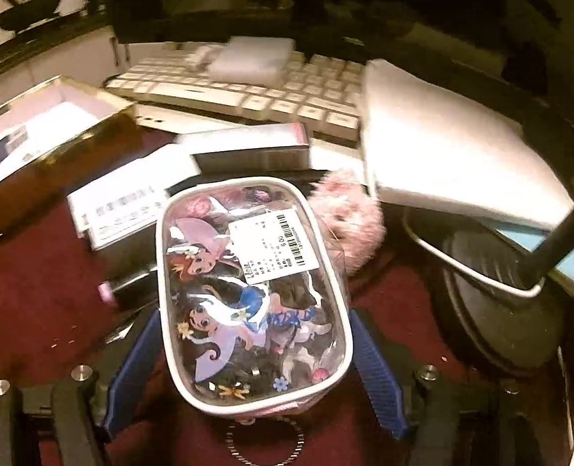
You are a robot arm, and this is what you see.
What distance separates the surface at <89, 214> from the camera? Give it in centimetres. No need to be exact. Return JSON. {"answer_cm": 14}
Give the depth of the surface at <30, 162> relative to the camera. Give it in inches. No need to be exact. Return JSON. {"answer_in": 6}
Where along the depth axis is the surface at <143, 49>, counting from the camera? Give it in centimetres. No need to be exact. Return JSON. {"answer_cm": 102}
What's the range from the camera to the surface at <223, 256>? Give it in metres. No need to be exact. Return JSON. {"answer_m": 0.12}
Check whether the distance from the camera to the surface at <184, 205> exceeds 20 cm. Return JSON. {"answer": false}
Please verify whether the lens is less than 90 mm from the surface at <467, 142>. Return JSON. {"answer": false}
